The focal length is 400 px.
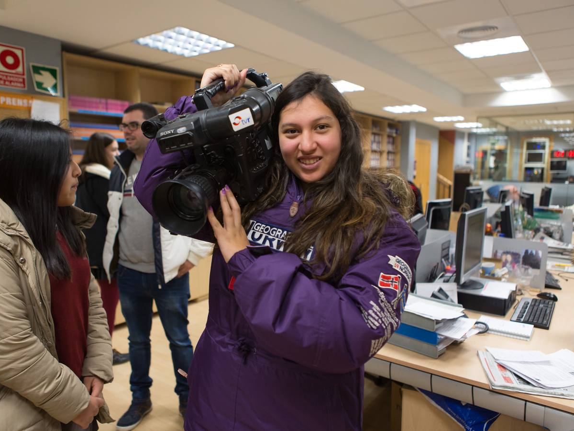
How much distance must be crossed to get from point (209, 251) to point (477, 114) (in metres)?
7.51

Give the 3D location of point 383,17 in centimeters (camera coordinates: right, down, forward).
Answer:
(80, -164, 338)

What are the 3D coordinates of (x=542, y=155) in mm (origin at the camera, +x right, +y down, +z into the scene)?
(5105, -1203, 8277)

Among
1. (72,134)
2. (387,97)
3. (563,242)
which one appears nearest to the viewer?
(72,134)

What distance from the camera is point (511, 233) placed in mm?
3016

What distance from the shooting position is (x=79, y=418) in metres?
1.06

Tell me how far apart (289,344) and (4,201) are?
0.83 m

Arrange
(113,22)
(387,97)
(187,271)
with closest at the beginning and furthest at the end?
(187,271)
(113,22)
(387,97)

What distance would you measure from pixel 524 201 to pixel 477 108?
152 inches

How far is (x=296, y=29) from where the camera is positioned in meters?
3.18

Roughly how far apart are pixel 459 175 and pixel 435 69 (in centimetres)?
500

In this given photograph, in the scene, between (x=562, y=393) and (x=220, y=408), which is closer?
(x=220, y=408)

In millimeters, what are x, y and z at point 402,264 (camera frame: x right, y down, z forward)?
(225, 95, 796)

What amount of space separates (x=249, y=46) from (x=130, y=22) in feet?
3.42

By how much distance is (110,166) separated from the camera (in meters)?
2.70

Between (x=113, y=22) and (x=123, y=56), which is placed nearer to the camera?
(x=113, y=22)

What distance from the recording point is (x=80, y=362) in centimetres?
116

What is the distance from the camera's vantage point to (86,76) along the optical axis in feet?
12.5

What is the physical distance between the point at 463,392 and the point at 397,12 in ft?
9.57

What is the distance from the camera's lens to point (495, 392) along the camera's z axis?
1.33 m

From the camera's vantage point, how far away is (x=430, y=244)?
2159 millimetres

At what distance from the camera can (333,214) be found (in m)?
0.84

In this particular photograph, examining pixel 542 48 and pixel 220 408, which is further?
pixel 542 48
